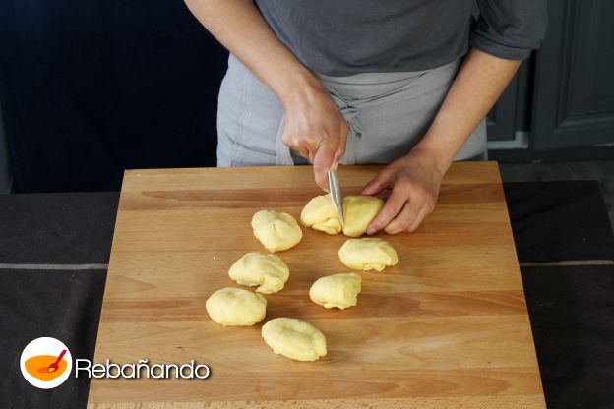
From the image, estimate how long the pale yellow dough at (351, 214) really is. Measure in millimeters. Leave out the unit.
110

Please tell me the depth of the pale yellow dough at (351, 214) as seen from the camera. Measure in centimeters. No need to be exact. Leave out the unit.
175

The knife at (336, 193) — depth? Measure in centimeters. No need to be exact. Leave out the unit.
172

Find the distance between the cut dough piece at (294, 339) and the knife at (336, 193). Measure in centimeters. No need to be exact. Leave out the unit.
26

